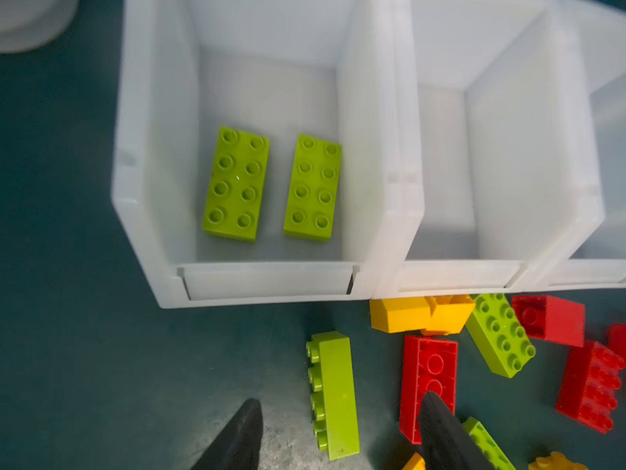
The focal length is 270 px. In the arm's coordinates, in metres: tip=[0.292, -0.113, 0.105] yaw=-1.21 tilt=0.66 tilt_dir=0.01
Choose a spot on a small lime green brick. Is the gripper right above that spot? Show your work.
Small lime green brick: pixel (308, 222)
Going straight down, the gripper lands at: (297, 354)
Error right in the image ≈ 0.003 m
Error up in the image ≈ 0.081 m
Image right, in the arm's axes = (cos(yaw), sin(yaw)) = (cos(-1.21), sin(-1.21)) = (0.353, -0.936)
Image up, in the arm's axes = (-sin(yaw), cos(yaw)) = (0.936, 0.353)
Move = error right × image right + error up × image up = 0.003 × (0.353, -0.936) + 0.081 × (0.936, 0.353) = (0.077, 0.026) m
New position = tip + move = (0.292, -0.113) + (0.077, 0.026) = (0.369, -0.087) m
Distance to move = √(0.077² + 0.026²) = 0.081 m
Lined up (within 0.02 m)? 0.081 ≥ 0.02, so no
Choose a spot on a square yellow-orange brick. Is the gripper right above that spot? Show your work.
Square yellow-orange brick: pixel (398, 314)
Going straight down, the gripper lands at: (297, 354)
Error right in the image ≈ 0.062 m
Error up in the image ≈ 0.025 m
Image right, in the arm's axes = (cos(yaw), sin(yaw)) = (cos(-1.21), sin(-1.21)) = (0.353, -0.936)
Image up, in the arm's axes = (-sin(yaw), cos(yaw)) = (0.936, 0.353)
Move = error right × image right + error up × image up = 0.062 × (0.353, -0.936) + 0.025 × (0.936, 0.353) = (0.045, -0.049) m
New position = tip + move = (0.292, -0.113) + (0.045, -0.049) = (0.337, -0.162) m
Distance to move = √(0.045² + (-0.049)²) = 0.067 m
Lined up (within 0.02 m)? 0.067 ≥ 0.02, so no
